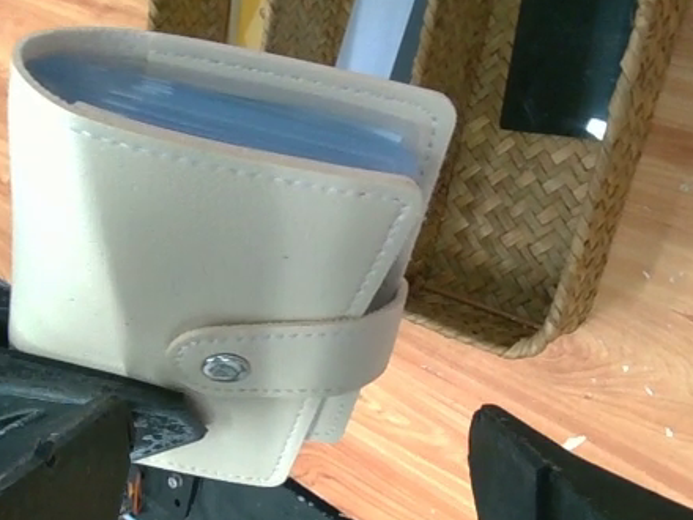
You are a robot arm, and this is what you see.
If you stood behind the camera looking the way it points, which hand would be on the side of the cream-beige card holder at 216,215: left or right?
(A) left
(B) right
A
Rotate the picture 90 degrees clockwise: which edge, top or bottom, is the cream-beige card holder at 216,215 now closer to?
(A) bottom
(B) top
B
